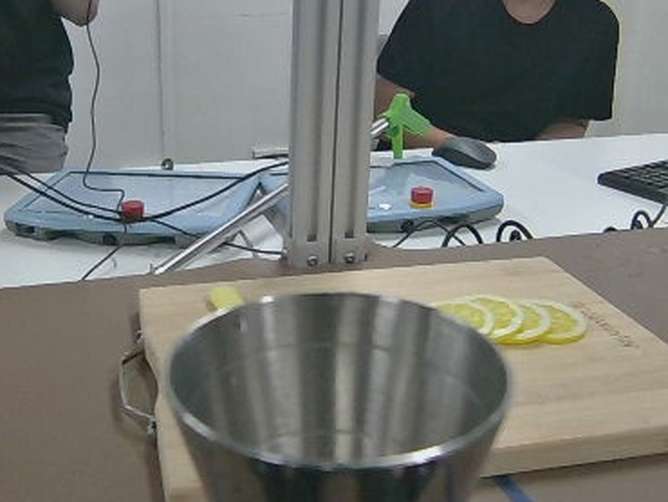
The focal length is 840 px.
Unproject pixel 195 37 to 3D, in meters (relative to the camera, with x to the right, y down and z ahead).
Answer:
(-0.419, -0.651, 2.499)

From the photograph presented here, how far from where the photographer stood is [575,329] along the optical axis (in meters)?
0.568

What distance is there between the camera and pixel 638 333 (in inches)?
22.76

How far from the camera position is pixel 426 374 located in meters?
0.142

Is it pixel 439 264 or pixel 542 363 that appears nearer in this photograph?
pixel 542 363

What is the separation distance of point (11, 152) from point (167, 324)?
1.039 m

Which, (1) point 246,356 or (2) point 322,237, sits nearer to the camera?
(1) point 246,356

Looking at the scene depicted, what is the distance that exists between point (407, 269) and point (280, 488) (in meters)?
0.561

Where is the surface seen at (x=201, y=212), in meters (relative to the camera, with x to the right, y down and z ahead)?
(-0.166, -0.048, 1.041)

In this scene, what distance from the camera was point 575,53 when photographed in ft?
5.989

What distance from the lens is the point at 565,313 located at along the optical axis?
0.590 m

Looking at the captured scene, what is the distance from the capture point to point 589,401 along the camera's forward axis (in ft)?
1.615

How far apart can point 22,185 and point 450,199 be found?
620 millimetres

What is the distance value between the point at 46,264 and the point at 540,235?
0.613 metres

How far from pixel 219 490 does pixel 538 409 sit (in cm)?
39.7

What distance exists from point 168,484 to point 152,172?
32.86 inches

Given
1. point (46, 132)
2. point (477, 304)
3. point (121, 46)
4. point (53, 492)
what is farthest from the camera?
point (121, 46)

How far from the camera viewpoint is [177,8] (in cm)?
245.1

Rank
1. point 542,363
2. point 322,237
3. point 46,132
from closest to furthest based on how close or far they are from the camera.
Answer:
point 542,363 < point 322,237 < point 46,132

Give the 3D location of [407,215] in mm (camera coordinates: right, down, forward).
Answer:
(92, -45, 1069)

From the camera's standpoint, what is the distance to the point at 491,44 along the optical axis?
1.799 m

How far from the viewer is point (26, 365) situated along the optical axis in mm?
537
